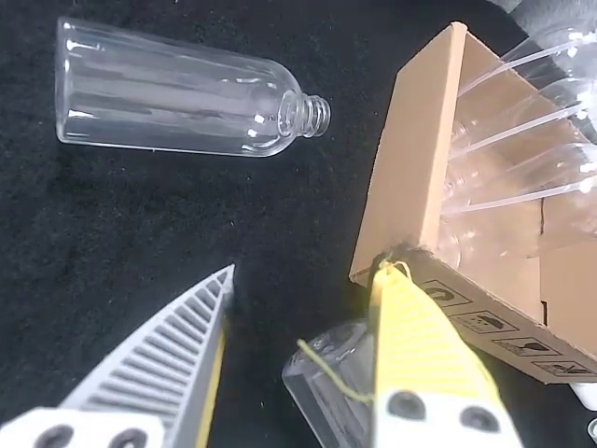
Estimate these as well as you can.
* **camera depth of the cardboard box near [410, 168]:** 20.2 centimeters.
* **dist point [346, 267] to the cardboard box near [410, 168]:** 5.7 centimeters.
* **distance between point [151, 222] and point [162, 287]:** 2.6 centimeters.
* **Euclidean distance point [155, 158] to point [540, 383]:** 24.6 centimeters.
